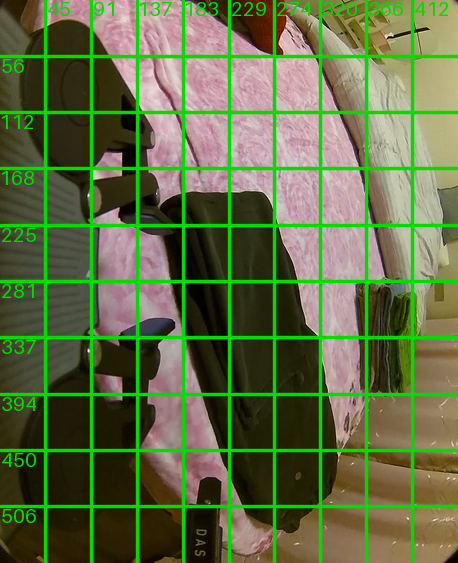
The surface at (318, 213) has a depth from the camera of 54 cm.
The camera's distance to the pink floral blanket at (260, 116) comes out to 42 cm.
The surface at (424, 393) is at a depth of 111 cm.
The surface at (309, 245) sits 50 cm from the camera.
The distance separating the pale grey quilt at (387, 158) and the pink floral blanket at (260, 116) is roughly 63 cm.
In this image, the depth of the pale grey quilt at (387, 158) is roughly 77 cm.
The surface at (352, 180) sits 73 cm from the camera.
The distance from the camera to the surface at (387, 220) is 81 cm.
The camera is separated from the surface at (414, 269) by 90 cm.
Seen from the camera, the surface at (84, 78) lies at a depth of 4 cm.
